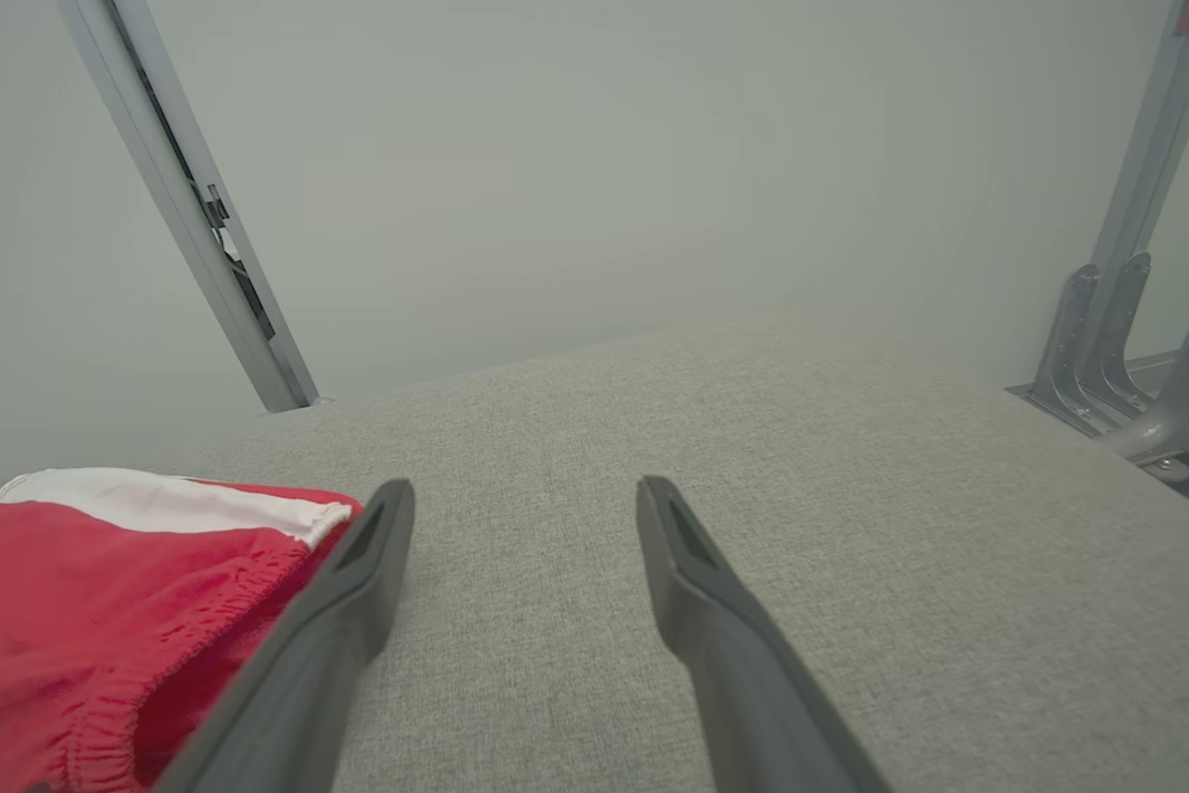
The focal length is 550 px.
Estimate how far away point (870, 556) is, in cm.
18.4
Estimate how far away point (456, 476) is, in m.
0.268
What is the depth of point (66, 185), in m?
0.540
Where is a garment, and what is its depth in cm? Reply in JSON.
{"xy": [27, 626], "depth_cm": 20.2}
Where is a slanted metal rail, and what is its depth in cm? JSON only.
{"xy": [183, 201], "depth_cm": 56.2}
